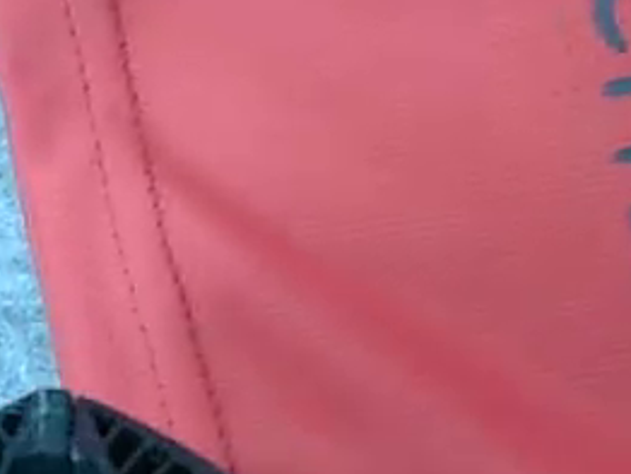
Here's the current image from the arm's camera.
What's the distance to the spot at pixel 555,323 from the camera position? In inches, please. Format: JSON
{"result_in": 5.6}
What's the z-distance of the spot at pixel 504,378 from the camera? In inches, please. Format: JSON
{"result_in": 5.6}
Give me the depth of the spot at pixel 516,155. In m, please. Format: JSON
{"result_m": 0.142}
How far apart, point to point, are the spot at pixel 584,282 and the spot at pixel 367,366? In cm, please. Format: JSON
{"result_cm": 2.8}
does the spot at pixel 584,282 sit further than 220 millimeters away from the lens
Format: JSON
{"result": false}
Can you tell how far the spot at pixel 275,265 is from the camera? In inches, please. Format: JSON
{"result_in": 5.6}
